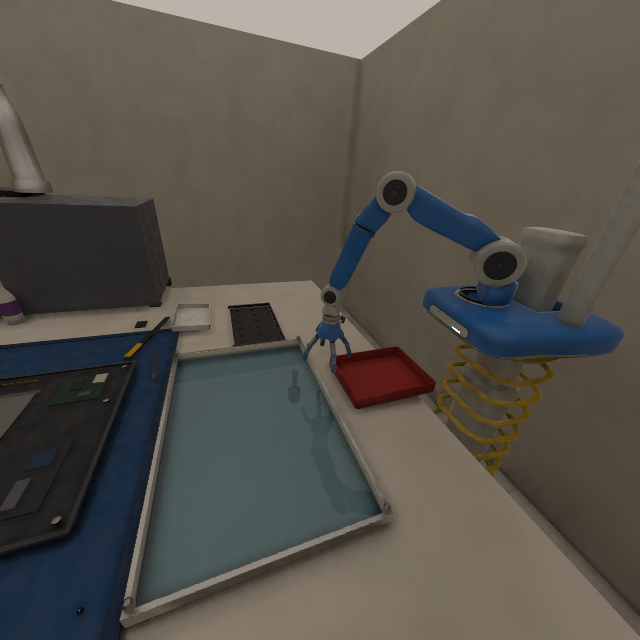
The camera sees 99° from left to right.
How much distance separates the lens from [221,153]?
2.578 m

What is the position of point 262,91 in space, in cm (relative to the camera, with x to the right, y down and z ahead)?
(-52.5, -208.8, 246.9)

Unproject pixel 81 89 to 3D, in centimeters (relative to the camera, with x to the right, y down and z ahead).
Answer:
(-185.3, -179.0, 209.9)

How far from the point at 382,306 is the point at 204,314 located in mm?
1720

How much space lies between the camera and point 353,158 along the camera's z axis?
2.941 m

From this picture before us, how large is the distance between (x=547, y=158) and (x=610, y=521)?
1.633 meters

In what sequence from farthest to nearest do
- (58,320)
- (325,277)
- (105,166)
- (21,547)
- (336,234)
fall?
(325,277), (336,234), (105,166), (58,320), (21,547)

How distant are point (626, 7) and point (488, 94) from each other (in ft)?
1.794

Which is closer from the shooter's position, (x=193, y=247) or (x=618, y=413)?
(x=618, y=413)

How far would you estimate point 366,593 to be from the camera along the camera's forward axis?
553mm

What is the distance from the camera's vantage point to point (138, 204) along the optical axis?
145.6cm

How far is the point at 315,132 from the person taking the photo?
275.8cm

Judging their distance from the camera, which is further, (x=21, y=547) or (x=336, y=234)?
(x=336, y=234)

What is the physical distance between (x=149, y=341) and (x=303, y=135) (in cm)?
252.9

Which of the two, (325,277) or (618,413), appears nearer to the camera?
(618,413)

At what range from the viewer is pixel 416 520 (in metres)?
0.679

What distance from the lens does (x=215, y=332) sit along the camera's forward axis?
4.630 ft

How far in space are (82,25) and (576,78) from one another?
3.125 metres

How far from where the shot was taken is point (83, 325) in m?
1.389

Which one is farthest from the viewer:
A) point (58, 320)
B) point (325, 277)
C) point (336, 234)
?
point (325, 277)

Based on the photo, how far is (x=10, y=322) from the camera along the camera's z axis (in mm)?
1339

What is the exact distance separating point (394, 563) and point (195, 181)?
307.2 cm

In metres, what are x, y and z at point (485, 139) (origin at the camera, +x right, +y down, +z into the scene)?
(0.932, -1.016, 1.521)
